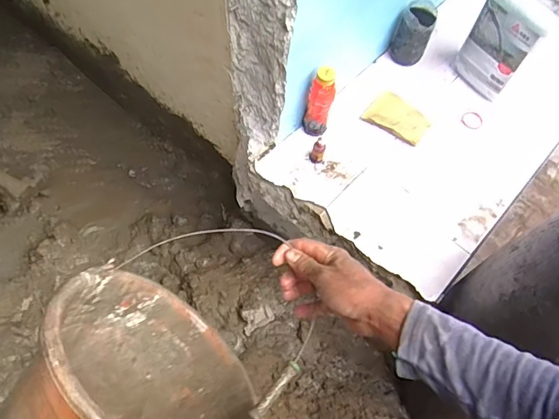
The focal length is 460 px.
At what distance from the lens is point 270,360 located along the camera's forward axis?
1235 mm

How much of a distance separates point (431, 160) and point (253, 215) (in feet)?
1.738

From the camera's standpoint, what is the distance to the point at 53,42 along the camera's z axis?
6.879ft

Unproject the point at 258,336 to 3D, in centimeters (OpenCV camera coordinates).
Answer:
(-5.8, 35.5, 129.2)

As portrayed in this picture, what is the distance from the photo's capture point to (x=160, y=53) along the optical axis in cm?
135.4

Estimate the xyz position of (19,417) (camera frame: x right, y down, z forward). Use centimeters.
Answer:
(-24.4, 19.5, 43.4)

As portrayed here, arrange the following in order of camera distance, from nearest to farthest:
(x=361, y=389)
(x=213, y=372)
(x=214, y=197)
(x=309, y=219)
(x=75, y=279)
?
1. (x=75, y=279)
2. (x=213, y=372)
3. (x=309, y=219)
4. (x=361, y=389)
5. (x=214, y=197)

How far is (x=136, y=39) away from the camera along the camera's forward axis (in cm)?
141.2

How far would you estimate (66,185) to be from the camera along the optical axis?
5.695ft

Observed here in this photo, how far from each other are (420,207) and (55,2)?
1.522 m

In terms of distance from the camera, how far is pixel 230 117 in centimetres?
129.9

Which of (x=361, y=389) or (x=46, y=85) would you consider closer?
(x=361, y=389)

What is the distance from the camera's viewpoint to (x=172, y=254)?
4.880ft

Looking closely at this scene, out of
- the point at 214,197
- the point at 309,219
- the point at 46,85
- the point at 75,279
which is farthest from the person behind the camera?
the point at 46,85

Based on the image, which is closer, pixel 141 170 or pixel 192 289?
pixel 192 289

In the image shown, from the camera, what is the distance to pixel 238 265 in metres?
1.407

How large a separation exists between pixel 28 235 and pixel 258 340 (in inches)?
36.15

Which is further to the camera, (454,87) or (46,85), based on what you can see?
(46,85)

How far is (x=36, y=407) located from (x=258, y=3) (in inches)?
29.37

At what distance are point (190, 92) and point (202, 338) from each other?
35.87 inches

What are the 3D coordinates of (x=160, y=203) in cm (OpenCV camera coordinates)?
(-44.1, -2.2, 170.9)

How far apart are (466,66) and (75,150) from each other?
143.6 centimetres

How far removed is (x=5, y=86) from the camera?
77.43 inches
